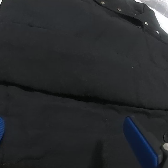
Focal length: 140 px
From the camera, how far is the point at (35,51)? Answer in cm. About 14.3 cm
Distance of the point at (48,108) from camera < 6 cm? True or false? False
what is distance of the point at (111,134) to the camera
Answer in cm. About 15.4 cm
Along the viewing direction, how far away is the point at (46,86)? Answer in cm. About 14.2 cm
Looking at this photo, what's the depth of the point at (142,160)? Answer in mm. About 81 mm
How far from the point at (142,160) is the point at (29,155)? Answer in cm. About 9.3 cm
